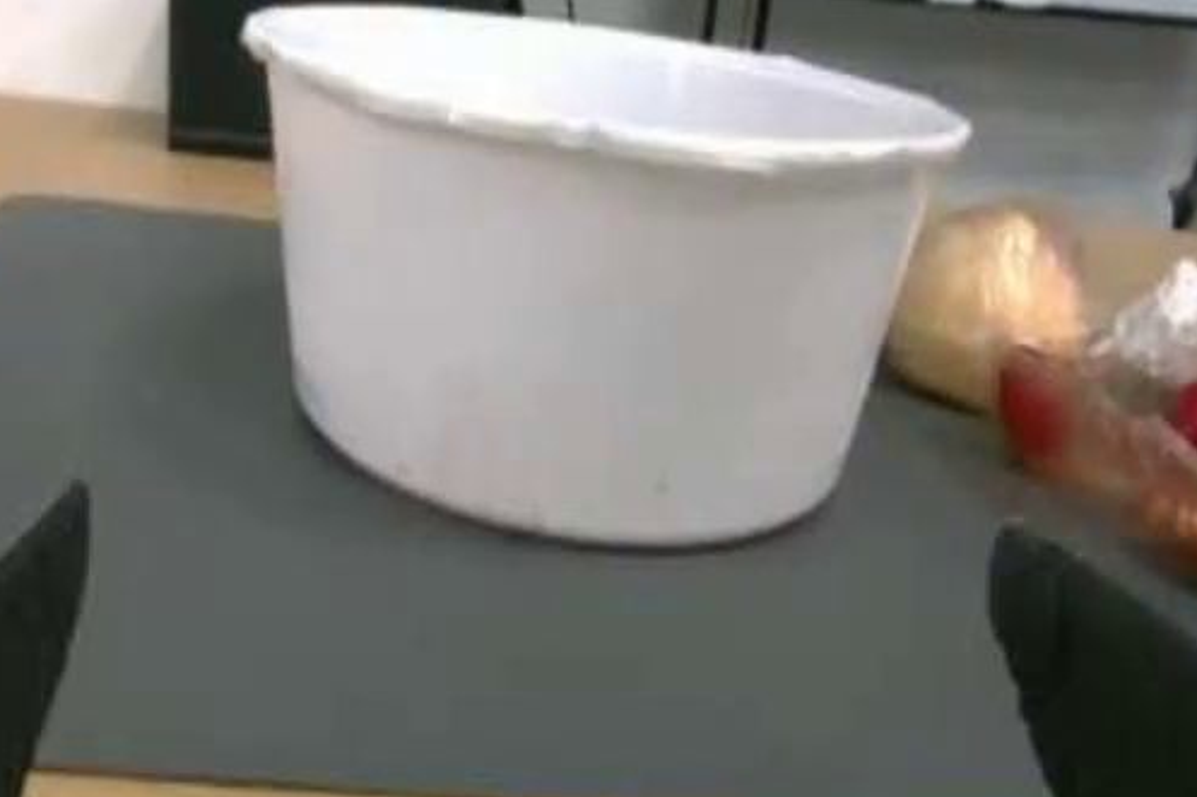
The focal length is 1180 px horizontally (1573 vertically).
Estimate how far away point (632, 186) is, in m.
0.294
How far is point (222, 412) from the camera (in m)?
0.400
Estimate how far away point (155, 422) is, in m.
0.386
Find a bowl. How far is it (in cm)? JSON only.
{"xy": [591, 314], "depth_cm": 31.1}
